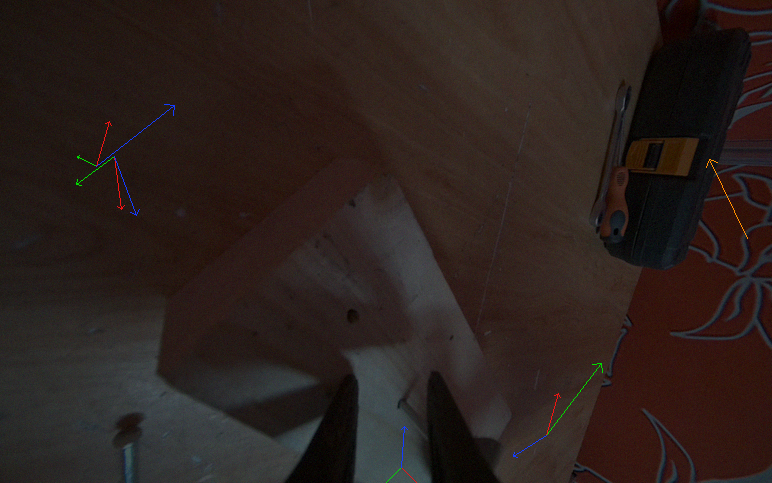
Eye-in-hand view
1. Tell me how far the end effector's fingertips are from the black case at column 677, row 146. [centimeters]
about 39.9 centimetres
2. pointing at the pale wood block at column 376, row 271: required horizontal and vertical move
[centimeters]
left: 0.5 centimetres, then up: 3.5 centimetres
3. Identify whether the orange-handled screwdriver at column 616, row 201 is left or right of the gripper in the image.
right
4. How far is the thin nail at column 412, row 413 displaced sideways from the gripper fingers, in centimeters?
right: 0.9 centimetres
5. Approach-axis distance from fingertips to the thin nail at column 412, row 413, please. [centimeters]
about 1.2 centimetres
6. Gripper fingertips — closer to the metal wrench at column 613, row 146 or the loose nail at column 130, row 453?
the loose nail
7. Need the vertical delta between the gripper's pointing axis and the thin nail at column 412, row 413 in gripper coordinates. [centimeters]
down: 3.4 centimetres
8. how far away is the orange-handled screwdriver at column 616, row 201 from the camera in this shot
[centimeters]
about 31.2 centimetres
